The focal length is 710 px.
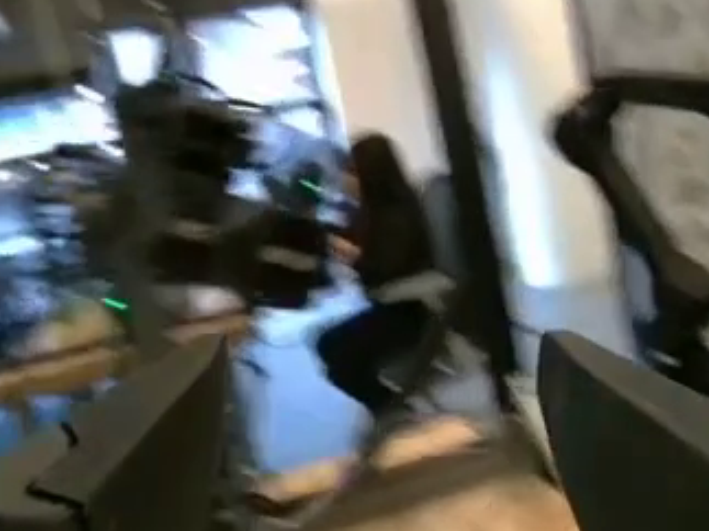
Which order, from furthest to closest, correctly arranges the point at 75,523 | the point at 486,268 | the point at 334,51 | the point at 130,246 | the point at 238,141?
1. the point at 334,51
2. the point at 486,268
3. the point at 238,141
4. the point at 130,246
5. the point at 75,523

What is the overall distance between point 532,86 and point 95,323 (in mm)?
2825

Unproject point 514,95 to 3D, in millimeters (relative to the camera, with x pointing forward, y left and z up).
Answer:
(4115, -917, 983)

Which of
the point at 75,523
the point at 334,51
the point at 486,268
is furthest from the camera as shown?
the point at 334,51

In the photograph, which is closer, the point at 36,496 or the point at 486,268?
the point at 36,496

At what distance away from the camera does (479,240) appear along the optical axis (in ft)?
2.52

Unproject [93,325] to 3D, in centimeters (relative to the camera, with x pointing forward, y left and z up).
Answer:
(234.1, 87.6, -20.1)

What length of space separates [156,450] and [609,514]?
0.05m

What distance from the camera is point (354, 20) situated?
4.17 m

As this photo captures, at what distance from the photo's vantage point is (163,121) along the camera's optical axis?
0.47m

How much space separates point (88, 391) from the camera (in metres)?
1.95

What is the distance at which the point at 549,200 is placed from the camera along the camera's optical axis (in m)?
4.16

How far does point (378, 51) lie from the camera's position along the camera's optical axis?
418.8cm

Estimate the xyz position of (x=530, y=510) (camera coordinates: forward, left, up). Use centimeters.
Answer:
(74.2, -17.8, -25.0)

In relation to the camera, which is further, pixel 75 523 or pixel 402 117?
pixel 402 117

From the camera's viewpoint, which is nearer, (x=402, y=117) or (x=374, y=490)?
(x=374, y=490)

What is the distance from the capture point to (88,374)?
1.94m

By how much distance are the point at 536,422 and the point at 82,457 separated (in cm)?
74.5

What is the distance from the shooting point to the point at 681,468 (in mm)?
72

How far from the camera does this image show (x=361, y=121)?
4.21 m

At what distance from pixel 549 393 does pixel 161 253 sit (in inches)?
13.91

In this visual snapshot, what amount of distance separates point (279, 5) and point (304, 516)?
3889 mm

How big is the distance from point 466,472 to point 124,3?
3.96 m
